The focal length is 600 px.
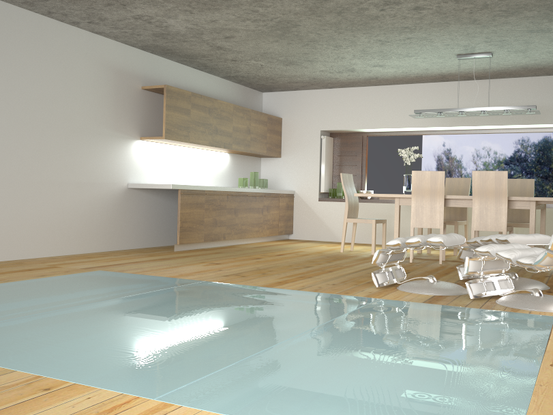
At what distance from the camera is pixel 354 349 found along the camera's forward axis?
272cm

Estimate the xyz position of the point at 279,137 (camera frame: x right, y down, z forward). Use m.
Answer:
(0.06, -1.16, 10.01)

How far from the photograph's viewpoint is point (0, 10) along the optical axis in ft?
18.8

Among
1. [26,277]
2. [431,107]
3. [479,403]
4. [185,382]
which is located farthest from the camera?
[431,107]

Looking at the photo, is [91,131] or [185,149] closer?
[91,131]

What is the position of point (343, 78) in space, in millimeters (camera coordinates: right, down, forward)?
(977, -1888, 8794)

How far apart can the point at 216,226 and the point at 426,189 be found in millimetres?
2813

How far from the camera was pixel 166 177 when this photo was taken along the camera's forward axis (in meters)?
8.01

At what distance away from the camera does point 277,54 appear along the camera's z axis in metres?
7.50

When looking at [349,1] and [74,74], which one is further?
[74,74]

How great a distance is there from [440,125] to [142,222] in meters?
4.51

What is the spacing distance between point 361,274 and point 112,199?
10.6 ft

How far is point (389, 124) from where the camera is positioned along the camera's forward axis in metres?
9.22

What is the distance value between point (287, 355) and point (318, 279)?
2.50 m

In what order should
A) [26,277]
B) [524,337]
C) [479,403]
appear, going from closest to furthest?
[479,403] < [524,337] < [26,277]

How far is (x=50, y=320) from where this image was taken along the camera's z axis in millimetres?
3204

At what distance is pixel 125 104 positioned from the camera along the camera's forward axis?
7260mm

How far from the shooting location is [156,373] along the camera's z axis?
2302mm

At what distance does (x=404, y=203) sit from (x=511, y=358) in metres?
4.48

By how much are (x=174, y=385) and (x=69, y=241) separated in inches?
189

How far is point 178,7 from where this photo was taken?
573 centimetres

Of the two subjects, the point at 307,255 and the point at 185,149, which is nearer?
the point at 307,255

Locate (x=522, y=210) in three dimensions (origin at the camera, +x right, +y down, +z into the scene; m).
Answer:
(3.22, 0.04, 7.81)
